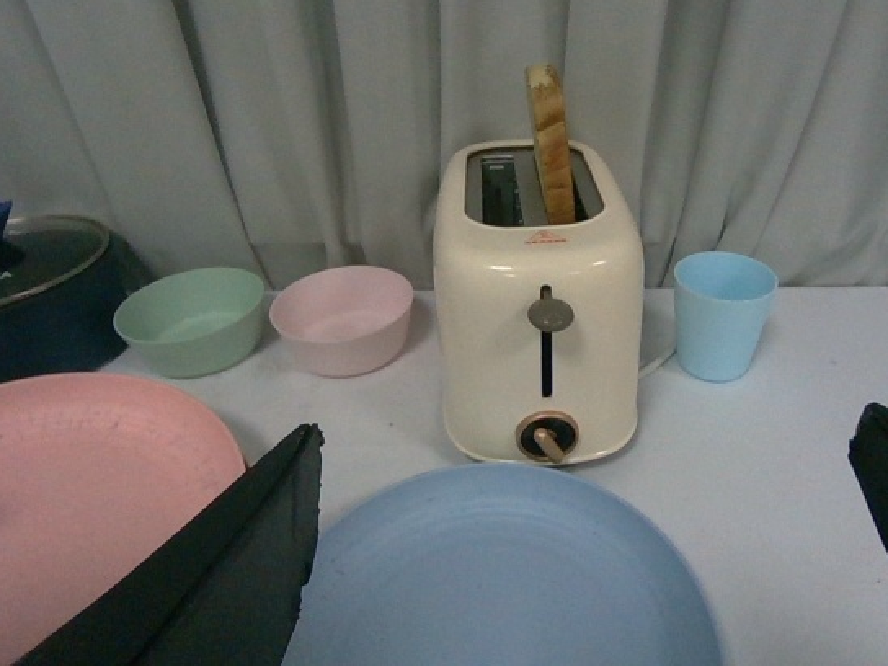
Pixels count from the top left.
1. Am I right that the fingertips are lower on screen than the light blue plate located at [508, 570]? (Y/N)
N
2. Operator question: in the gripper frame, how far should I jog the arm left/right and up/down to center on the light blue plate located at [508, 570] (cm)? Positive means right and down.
(-0.8, 25.1)
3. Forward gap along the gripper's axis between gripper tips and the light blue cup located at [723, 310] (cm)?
31.8
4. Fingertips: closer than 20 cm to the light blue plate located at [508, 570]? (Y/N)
N
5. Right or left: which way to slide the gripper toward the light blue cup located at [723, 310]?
right
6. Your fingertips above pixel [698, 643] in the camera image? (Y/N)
Y
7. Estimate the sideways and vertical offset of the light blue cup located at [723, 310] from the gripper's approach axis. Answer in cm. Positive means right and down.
(14.5, 18.2)
